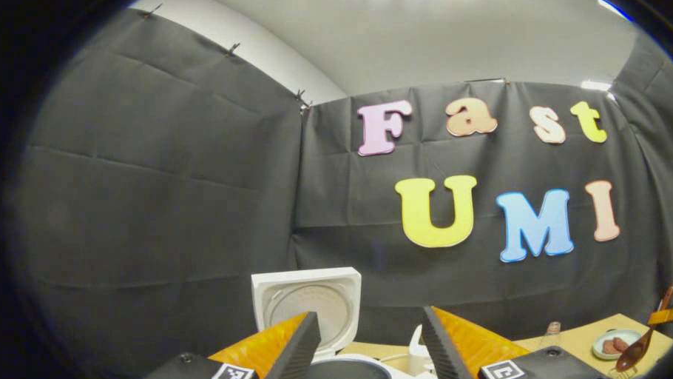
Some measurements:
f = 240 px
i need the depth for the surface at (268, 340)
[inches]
4.1in

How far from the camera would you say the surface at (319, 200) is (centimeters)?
118.3cm

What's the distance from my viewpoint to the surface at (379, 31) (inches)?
85.4in

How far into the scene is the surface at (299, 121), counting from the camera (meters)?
1.434m

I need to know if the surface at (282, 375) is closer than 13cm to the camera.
yes

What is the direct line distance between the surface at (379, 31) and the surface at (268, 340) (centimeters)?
307.1cm

